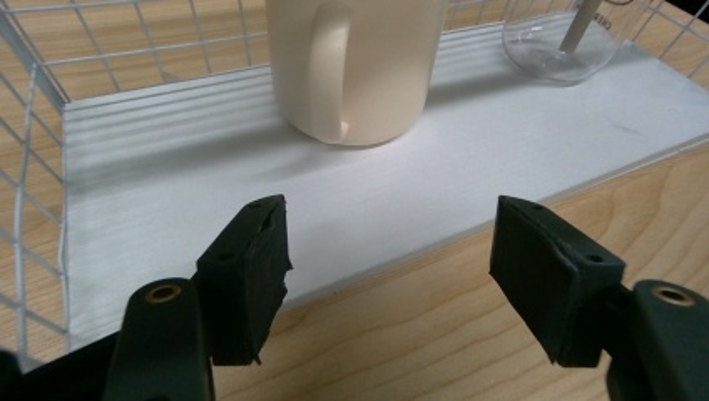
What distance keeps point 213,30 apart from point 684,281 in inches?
13.06

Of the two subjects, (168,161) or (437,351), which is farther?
(168,161)

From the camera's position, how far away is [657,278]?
0.178 metres

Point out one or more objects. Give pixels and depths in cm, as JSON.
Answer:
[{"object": "cream mug", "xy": [355, 67], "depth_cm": 14.8}, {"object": "desk", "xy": [586, 208], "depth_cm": 20.1}]

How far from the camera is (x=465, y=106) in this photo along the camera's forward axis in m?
0.218

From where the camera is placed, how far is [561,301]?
0.072 meters

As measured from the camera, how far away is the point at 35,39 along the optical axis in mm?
248

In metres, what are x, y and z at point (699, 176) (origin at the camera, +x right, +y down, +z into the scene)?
(0.215, -0.015, 0.224)

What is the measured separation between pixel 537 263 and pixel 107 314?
0.472 feet

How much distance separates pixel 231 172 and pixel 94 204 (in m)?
0.059

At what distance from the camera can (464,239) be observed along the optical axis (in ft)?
0.599

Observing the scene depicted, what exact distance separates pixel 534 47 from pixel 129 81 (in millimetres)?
258

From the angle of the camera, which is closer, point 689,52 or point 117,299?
point 117,299

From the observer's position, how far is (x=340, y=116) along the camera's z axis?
13.3 centimetres

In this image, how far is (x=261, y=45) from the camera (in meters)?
0.262

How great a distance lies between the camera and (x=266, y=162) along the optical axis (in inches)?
7.07

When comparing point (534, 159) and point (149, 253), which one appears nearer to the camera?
point (149, 253)

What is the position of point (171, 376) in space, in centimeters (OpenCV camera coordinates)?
(-2.5, 2.4, 4.9)
